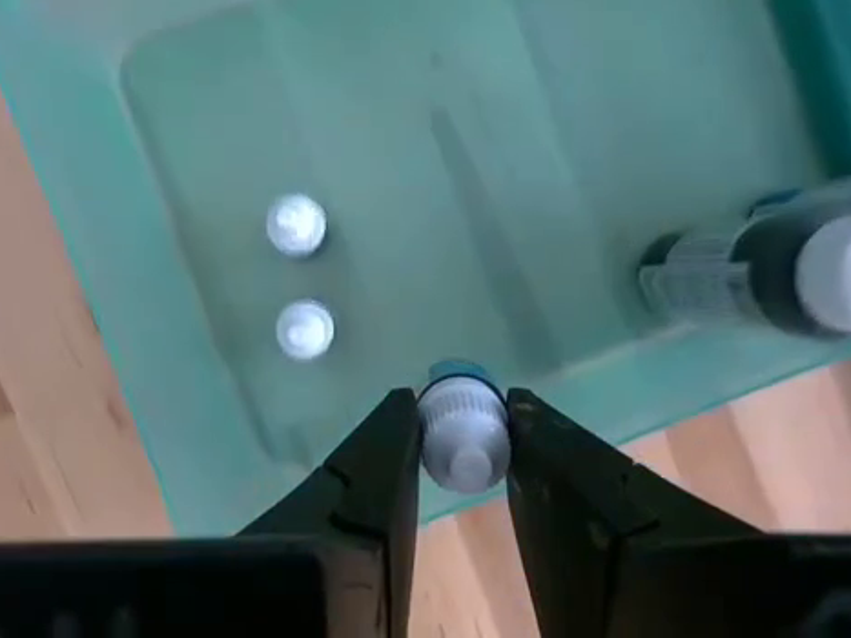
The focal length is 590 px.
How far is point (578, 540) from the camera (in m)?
0.068
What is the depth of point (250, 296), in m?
0.215
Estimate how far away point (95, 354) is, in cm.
21.2
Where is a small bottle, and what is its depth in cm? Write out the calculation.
Position in the image: (819, 276)
Opposite edges: (809, 213), (811, 334)
Span in the image = √((811 - 809)² + (334 - 213)²) = 121 px
Real span ≈ 3.1 cm
Distance from the camera = focal length · real span / span in the image = 590 · 3.1 / 121 = 15.1 cm
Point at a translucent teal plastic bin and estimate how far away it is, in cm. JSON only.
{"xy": [518, 124], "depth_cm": 21.9}
